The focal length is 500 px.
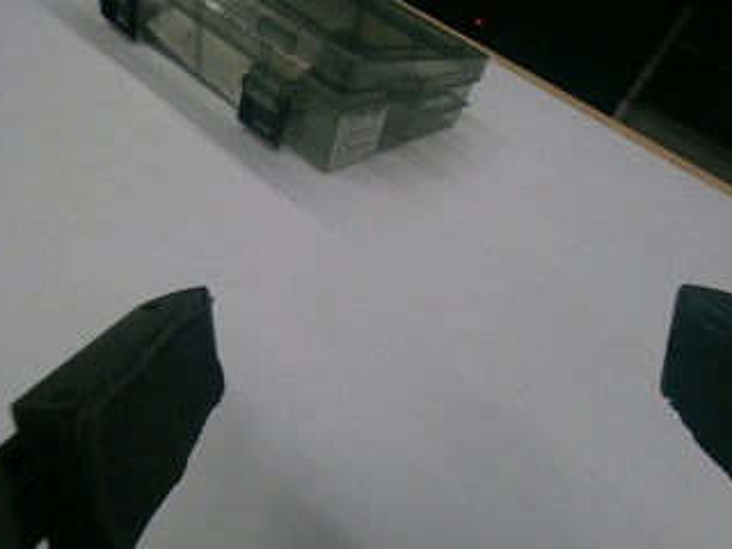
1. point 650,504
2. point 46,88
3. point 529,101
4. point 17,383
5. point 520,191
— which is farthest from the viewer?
point 529,101

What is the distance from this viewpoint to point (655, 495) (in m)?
0.161

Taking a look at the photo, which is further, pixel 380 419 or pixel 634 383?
pixel 634 383

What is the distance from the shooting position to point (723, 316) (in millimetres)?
75

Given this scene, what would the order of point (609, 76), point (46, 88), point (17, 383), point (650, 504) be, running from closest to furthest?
1. point (17, 383)
2. point (650, 504)
3. point (46, 88)
4. point (609, 76)

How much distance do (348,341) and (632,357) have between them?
0.412ft

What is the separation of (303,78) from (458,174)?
0.341ft

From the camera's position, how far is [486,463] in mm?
154

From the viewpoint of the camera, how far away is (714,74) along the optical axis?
1465mm

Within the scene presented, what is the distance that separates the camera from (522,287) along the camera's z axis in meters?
0.221

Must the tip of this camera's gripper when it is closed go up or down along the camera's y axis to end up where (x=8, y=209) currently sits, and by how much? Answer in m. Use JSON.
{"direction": "up", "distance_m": 0.029}

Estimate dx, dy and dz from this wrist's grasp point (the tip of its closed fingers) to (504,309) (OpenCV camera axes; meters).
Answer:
(0.043, 0.008, 0.095)

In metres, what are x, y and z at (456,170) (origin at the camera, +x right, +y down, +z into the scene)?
(0.052, -0.059, 0.281)

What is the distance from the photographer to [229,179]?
0.220 meters

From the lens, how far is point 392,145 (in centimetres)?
27.4

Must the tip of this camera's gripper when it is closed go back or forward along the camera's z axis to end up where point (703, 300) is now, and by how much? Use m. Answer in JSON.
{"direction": "back", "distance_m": 0.032}

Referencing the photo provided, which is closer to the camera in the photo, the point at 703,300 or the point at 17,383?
the point at 703,300

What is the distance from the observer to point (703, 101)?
1.516 meters

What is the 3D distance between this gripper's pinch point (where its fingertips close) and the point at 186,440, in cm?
5.8

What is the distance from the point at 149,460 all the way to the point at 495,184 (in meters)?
0.249

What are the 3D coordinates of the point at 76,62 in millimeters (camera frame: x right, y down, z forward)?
(-142, -105, 253)

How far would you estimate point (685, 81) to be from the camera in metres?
1.474

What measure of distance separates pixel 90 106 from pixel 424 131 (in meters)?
0.170

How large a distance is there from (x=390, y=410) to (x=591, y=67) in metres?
1.786

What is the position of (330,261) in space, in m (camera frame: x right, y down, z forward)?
(-0.014, -0.005, 0.200)

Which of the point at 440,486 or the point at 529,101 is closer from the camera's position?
the point at 440,486

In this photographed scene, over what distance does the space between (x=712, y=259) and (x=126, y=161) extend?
323 mm
